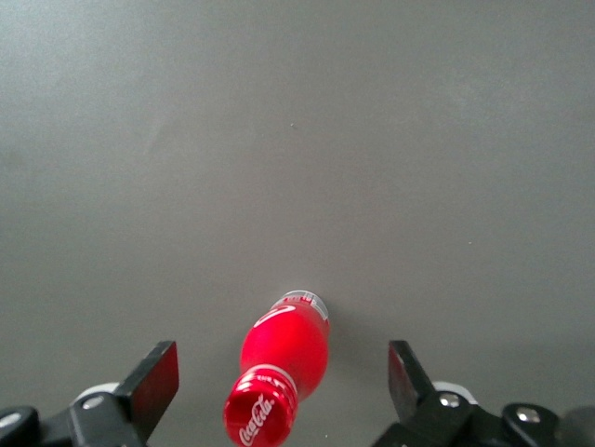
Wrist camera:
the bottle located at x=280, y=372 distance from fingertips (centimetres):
1.2
